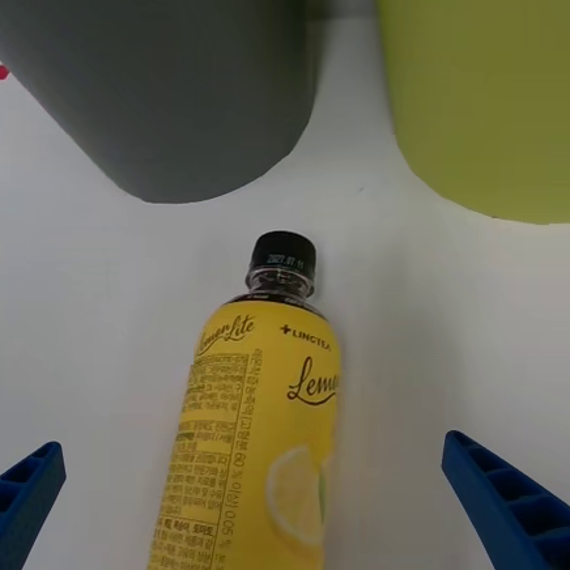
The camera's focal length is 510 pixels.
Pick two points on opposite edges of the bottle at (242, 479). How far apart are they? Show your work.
Physical size ~ 5.9 cm
Endpoints: (168, 472), (327, 488)
Apparent size = sqrt((327 - 168)**2 + (488 - 472)**2) = 160 px
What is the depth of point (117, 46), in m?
0.218
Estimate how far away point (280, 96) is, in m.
0.286
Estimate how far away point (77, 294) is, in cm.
31.1
